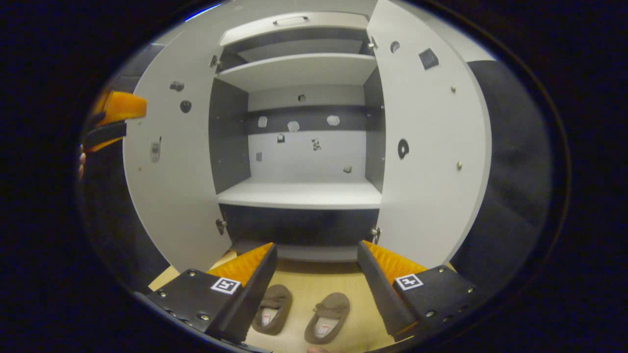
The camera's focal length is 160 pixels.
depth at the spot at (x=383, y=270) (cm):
8
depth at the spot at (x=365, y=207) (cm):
35
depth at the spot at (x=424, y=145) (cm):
18
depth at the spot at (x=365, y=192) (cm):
43
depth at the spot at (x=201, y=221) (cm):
32
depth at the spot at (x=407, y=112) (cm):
21
